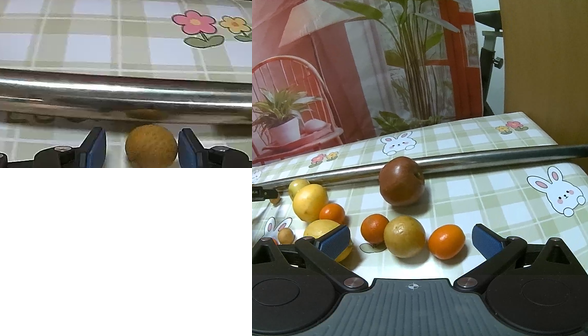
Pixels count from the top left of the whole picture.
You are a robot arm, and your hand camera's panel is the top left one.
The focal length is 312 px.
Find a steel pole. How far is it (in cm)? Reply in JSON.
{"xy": [147, 94], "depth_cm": 18.2}
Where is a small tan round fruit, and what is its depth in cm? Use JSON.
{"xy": [151, 148], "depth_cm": 15.9}
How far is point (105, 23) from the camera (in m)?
0.268
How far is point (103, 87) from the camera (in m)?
0.181
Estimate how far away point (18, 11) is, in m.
0.269
